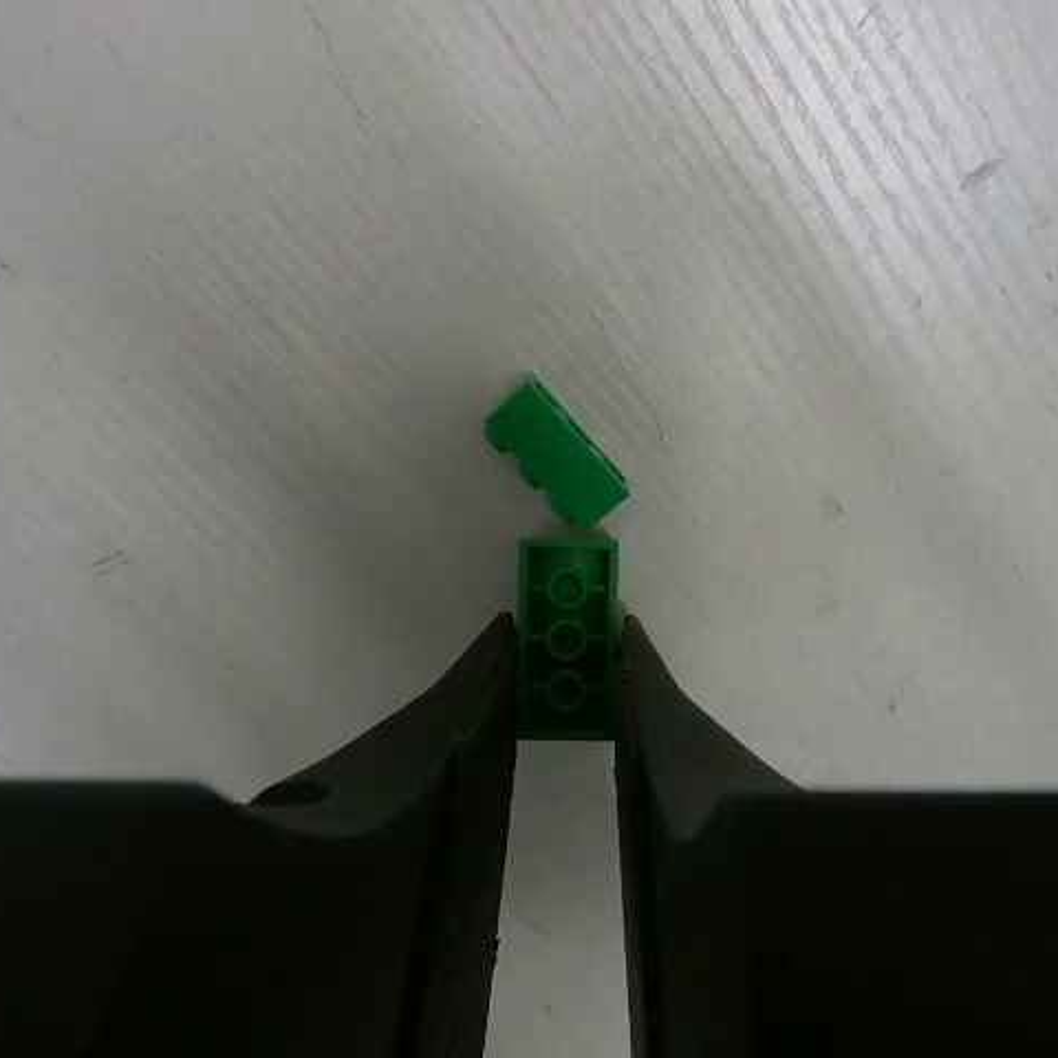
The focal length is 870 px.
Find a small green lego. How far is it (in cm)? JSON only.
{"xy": [527, 428], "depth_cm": 13.2}
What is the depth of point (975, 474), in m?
0.143
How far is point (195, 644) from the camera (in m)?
0.151
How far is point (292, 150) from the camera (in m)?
0.124
